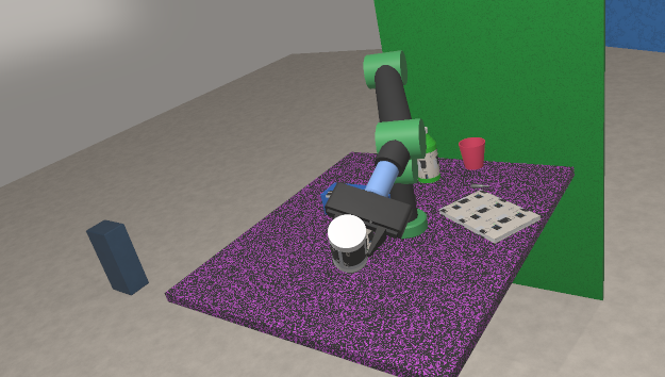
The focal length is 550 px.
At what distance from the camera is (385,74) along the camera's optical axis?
1.21 meters

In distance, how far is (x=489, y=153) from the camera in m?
2.01

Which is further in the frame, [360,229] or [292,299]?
[292,299]

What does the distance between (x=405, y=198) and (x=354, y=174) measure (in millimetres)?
463

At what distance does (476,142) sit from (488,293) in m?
0.65

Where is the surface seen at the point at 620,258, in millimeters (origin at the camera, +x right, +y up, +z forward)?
(1182, -286, 2220)

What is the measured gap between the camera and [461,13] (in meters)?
1.83

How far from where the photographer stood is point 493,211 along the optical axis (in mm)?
1364

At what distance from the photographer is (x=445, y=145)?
6.918ft

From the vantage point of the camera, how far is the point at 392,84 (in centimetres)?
117.2

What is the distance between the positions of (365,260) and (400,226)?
8.4 centimetres

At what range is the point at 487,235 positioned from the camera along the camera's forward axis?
1.27 m

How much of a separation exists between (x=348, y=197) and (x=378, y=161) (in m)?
0.10

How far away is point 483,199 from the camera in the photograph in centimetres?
142.6

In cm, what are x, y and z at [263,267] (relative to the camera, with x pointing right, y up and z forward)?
(-17.1, -19.6, 137.9)

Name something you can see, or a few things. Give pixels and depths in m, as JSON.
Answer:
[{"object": "book", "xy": [489, 215], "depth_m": 1.349}, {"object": "cup", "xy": [472, 152], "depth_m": 1.589}, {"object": "bottle", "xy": [430, 163], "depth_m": 1.579}]

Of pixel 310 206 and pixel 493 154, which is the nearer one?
pixel 310 206
